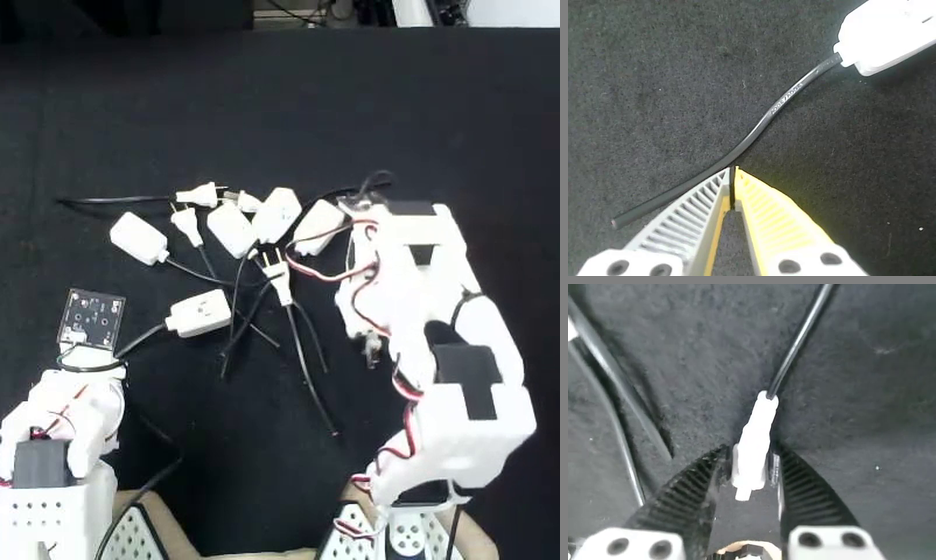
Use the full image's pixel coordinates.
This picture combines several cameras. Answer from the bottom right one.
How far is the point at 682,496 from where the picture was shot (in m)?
0.095

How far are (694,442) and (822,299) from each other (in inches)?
3.21

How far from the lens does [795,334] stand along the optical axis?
3.35 inches

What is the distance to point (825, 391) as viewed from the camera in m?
0.099

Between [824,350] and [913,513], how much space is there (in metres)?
0.118

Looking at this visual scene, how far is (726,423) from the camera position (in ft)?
0.376

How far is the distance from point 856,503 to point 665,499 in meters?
0.106

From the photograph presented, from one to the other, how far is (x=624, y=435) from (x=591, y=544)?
0.061 m

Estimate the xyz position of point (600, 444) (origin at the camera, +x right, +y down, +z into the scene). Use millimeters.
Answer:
(-75, 13, 132)

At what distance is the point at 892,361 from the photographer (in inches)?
3.48

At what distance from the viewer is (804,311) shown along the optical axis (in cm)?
8.1

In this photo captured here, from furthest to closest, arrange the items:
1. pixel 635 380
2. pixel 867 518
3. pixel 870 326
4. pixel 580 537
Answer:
pixel 580 537, pixel 867 518, pixel 635 380, pixel 870 326

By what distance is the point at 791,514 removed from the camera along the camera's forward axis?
0.087 meters

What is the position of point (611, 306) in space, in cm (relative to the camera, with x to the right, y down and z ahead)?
(-4.4, -3.6, 8.5)

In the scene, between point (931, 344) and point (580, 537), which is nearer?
point (931, 344)

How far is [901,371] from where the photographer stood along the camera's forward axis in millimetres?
91

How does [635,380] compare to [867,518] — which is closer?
[635,380]
